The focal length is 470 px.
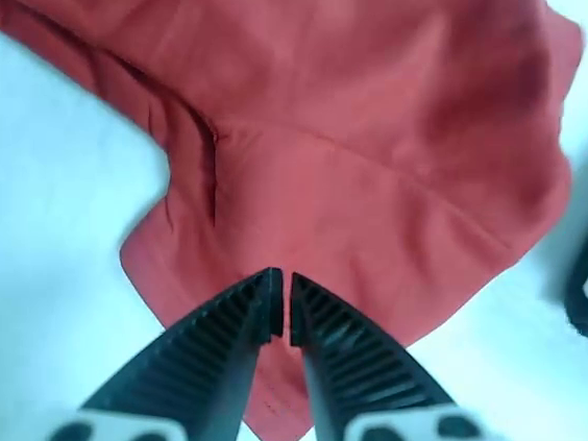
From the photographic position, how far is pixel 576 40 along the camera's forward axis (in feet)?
0.712

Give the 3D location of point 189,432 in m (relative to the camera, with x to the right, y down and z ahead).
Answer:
(-0.017, 0.035, 0.079)

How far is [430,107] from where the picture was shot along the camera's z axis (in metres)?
0.207

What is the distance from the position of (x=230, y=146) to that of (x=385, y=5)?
0.302ft

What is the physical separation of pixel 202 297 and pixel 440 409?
132 mm

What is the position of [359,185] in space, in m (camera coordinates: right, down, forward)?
(0.029, -0.016, 0.205)

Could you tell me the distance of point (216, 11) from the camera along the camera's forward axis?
0.190m

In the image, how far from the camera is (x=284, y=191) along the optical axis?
20.0cm

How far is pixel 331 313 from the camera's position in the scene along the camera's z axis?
112 mm

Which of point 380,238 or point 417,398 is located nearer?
point 417,398

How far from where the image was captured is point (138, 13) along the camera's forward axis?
0.186m

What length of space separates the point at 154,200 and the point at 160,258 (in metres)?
0.023

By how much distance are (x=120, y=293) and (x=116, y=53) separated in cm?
9.4

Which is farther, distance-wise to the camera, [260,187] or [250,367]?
[260,187]

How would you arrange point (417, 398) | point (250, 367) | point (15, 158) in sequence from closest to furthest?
point (417, 398) → point (250, 367) → point (15, 158)

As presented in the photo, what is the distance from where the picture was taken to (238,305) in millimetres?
116

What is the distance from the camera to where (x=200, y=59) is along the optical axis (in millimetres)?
189

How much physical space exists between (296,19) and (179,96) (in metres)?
0.060

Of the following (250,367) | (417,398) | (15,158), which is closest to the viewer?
(417,398)

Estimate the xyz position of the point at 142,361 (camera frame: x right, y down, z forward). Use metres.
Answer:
(-0.030, 0.028, 0.094)

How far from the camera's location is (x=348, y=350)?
3.89 inches

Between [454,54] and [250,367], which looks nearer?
[250,367]

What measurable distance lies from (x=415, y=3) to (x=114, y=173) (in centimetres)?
14.7
